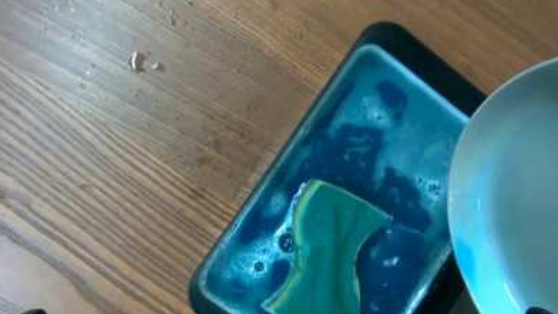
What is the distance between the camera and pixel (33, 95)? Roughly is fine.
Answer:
14 inches.
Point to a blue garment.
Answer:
I can't see the blue garment here.
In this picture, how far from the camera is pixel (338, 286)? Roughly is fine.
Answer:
15 inches.
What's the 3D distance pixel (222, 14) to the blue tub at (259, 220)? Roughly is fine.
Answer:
7 inches.
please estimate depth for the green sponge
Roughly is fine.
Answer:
15 inches.
